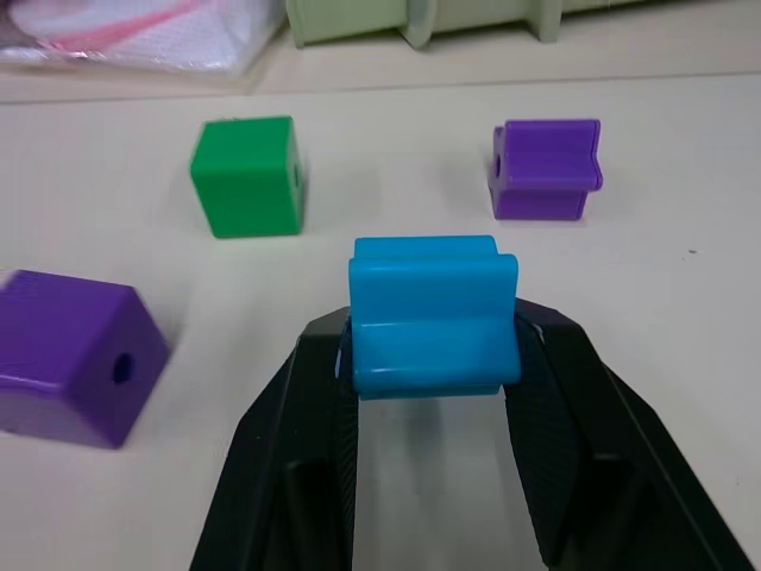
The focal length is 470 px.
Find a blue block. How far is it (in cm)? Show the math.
Pixel: (435, 313)
Edges: (351, 319), (513, 313)
Span in the image = sqrt((513 - 351)^2 + (319 - 313)^2) = 162 px
Real span ≈ 3.0 cm
Distance from the camera = focal length * real span / span in the image = 470 * 3.0 / 162 = 8.7 cm
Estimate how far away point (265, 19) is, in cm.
27.7
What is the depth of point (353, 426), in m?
0.077
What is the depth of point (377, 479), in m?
0.106
